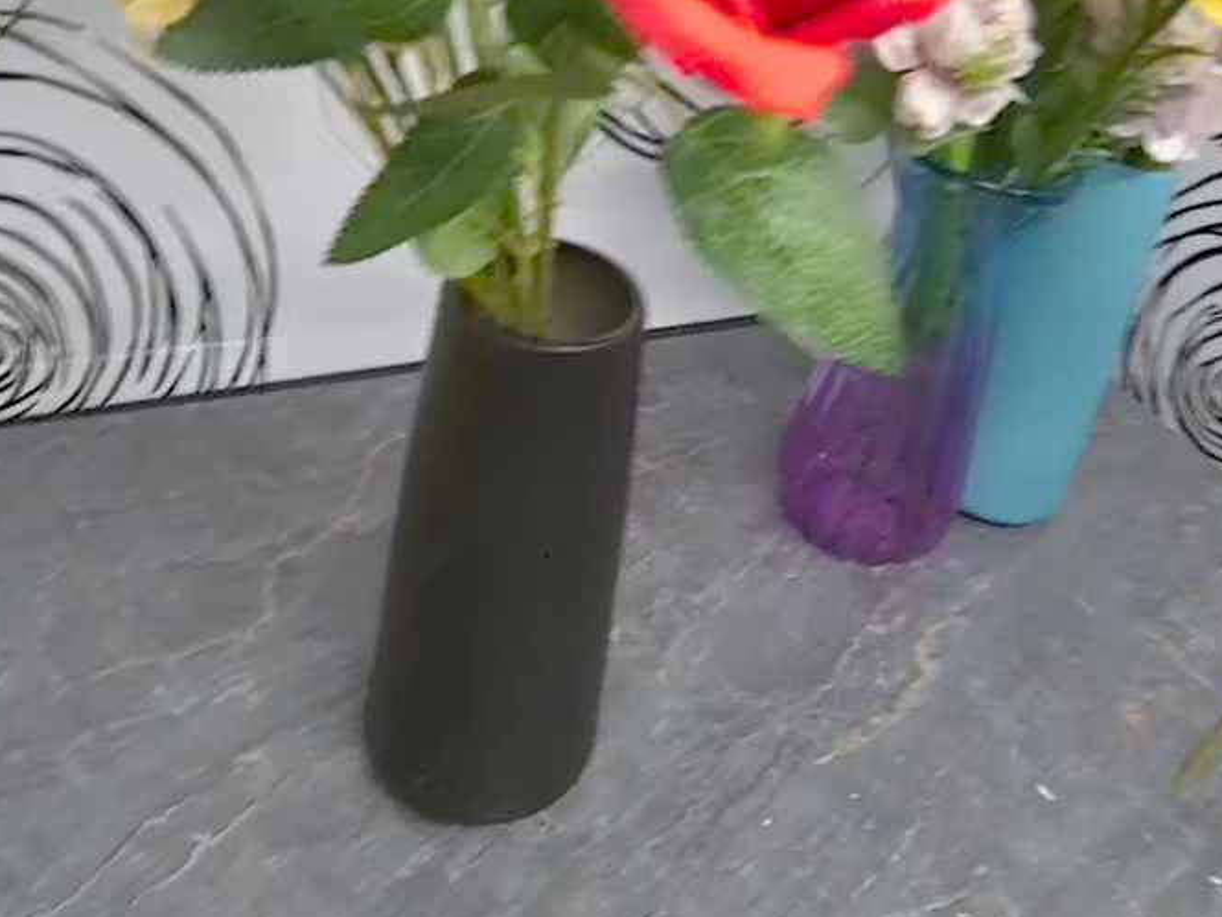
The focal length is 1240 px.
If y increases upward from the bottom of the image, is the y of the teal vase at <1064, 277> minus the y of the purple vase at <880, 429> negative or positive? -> positive
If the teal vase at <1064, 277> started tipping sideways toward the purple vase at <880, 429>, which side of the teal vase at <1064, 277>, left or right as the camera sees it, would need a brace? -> left
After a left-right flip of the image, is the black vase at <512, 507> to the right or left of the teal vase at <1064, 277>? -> right
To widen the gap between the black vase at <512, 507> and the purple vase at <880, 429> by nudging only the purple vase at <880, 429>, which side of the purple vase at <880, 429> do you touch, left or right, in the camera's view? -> left
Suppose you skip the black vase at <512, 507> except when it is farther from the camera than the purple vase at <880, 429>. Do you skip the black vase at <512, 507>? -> yes
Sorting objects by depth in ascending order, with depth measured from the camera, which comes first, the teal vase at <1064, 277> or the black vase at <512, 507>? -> the black vase
